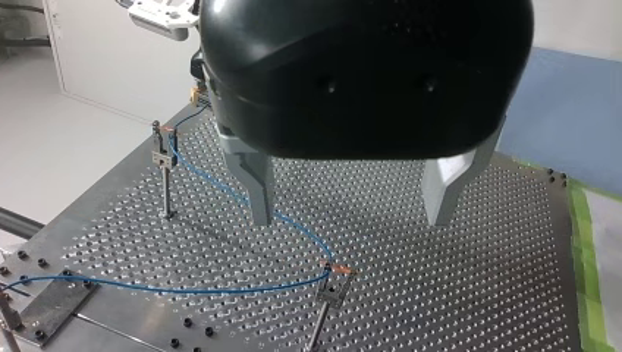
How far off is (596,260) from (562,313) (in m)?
0.18

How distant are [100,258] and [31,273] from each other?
0.268ft

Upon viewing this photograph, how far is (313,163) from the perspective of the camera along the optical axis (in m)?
0.87

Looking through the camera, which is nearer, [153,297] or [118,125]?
[153,297]

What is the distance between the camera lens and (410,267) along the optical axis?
0.71m

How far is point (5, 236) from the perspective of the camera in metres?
1.49

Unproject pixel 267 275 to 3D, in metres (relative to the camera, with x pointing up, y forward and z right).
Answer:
(-0.130, 0.650, -0.068)

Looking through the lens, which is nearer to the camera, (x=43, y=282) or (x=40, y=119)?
(x=43, y=282)

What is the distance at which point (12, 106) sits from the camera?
1923 mm

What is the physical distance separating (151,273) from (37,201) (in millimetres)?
1231

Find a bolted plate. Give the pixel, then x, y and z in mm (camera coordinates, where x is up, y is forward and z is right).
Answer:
(46, 311), at (-152, 539, -323)

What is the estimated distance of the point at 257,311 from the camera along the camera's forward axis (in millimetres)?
600

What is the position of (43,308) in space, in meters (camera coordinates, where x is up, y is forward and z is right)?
(-0.149, 0.541, -0.328)

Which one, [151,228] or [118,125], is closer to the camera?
[151,228]

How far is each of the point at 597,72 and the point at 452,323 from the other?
68.8 centimetres

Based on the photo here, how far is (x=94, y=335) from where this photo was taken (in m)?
0.53

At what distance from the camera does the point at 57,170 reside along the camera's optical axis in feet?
5.59

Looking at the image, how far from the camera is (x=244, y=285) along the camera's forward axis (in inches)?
24.76
